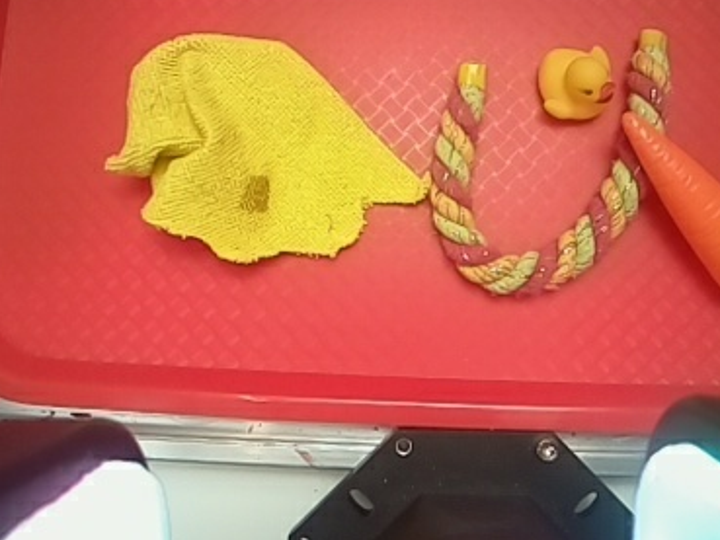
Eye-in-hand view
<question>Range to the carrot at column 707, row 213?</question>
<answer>26.4 centimetres.</answer>
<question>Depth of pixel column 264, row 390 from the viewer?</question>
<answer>28.4 centimetres.</answer>
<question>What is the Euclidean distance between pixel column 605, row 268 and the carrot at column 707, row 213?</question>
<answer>4.9 centimetres.</answer>
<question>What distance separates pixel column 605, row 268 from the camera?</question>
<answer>29.0 centimetres.</answer>
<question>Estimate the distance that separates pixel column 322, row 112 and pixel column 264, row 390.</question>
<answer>12.9 centimetres.</answer>
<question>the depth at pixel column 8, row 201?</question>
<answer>30.6 centimetres.</answer>
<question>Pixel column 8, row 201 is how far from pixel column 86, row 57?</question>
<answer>7.9 centimetres.</answer>
